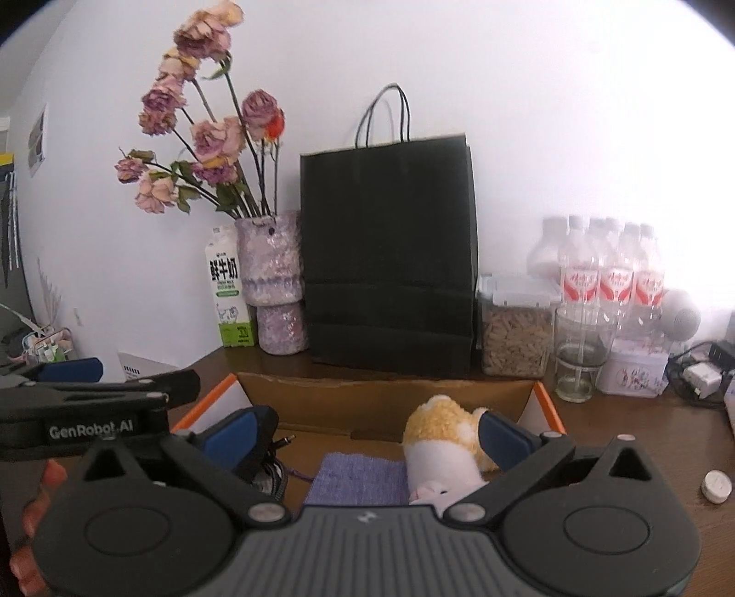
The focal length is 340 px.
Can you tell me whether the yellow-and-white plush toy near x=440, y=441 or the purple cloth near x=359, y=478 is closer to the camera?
yellow-and-white plush toy
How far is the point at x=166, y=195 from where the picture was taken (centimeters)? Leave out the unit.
44.8
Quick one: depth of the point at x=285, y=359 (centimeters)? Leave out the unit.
57.1
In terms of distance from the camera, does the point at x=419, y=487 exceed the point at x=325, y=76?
no
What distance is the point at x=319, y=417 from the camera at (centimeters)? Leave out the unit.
36.7
